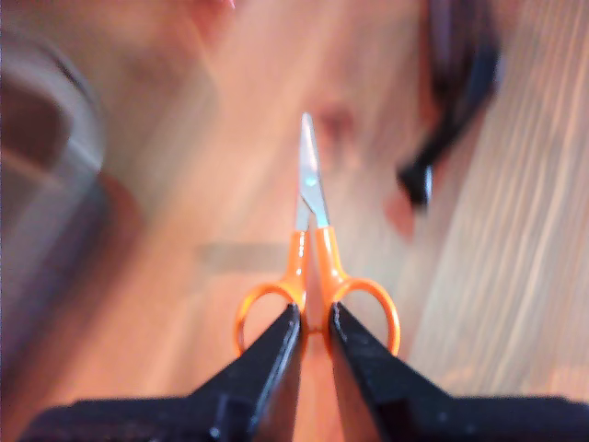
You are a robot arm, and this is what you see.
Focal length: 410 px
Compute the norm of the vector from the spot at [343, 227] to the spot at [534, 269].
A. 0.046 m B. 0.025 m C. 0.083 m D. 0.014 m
C
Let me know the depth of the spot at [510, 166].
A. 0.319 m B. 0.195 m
B
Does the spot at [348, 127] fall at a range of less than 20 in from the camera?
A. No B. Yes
B
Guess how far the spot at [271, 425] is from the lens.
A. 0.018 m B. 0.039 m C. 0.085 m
C
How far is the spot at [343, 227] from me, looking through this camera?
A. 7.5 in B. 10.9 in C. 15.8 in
A
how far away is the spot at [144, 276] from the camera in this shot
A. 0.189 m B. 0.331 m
A
